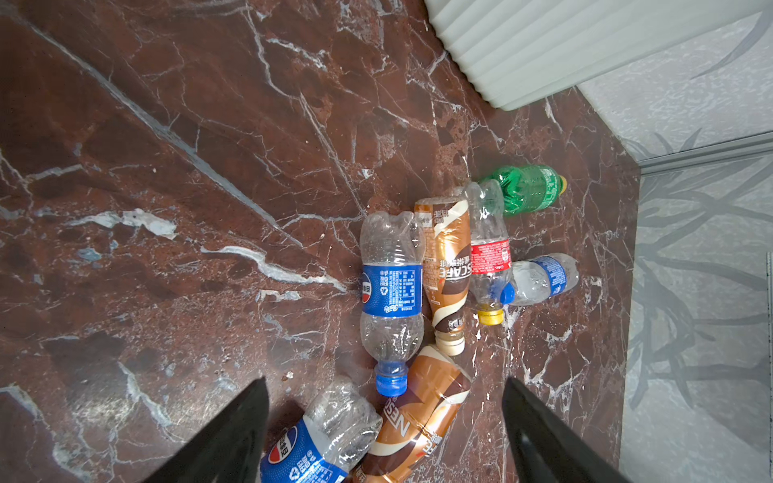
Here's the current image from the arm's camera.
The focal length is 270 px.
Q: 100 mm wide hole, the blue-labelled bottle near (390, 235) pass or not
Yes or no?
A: yes
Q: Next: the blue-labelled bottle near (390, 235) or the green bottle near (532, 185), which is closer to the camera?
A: the blue-labelled bottle
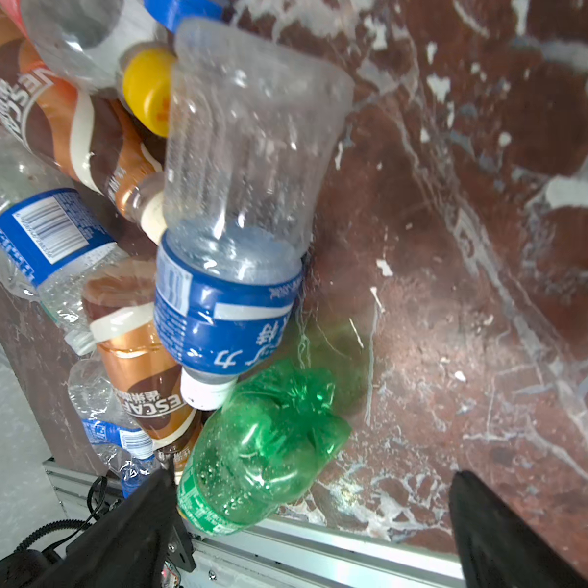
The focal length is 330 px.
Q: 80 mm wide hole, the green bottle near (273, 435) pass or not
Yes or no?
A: yes
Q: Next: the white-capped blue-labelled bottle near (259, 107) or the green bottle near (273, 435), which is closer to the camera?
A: the white-capped blue-labelled bottle
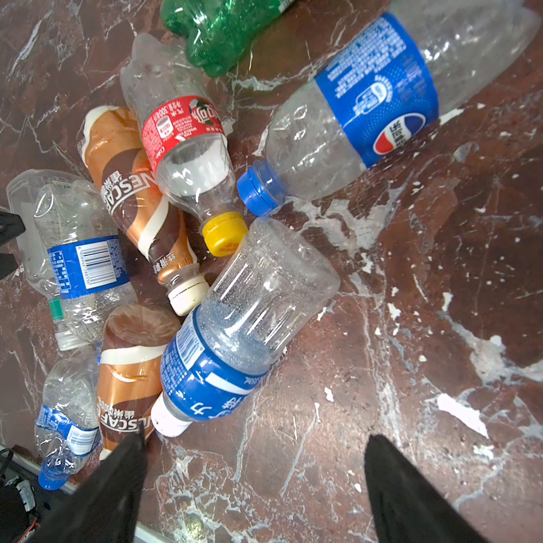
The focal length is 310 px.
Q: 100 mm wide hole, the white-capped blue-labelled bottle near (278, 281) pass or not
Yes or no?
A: yes
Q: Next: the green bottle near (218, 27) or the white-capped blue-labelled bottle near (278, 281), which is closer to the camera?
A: the white-capped blue-labelled bottle
